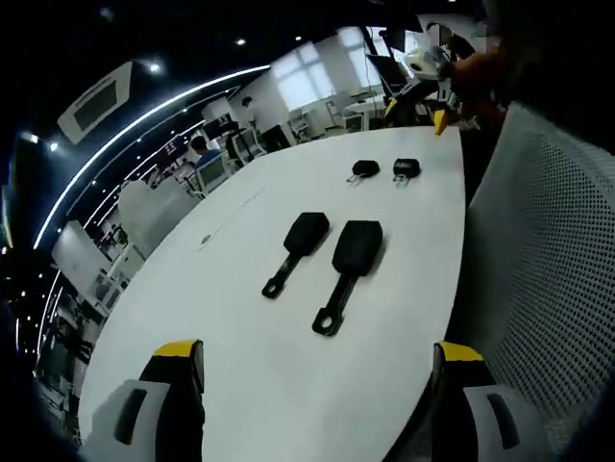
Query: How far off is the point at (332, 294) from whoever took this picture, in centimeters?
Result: 21.9
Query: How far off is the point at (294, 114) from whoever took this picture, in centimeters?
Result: 359.3
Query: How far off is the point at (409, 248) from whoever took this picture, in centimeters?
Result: 22.8
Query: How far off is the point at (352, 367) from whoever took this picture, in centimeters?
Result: 15.9
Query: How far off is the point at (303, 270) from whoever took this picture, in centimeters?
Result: 26.4
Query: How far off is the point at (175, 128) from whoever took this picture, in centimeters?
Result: 350.7
